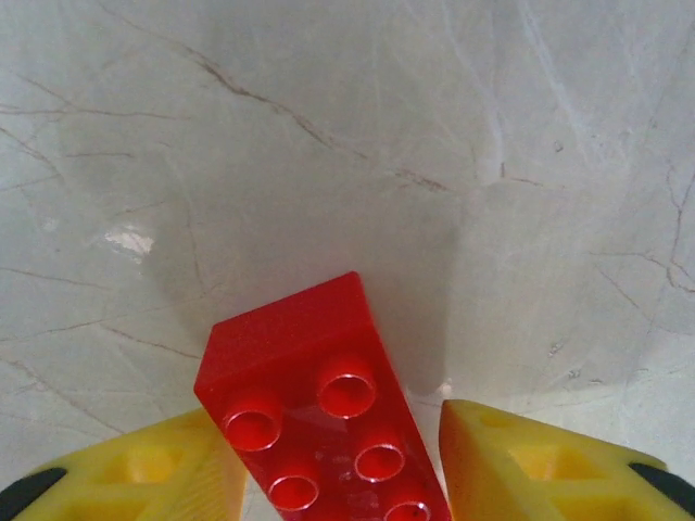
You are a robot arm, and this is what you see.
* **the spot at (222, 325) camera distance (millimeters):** 83
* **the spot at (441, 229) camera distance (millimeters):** 81
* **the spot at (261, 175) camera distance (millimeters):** 74
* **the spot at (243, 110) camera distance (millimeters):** 69
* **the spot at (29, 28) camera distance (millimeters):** 62
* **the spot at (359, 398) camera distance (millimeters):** 65
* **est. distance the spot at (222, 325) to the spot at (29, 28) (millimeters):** 56
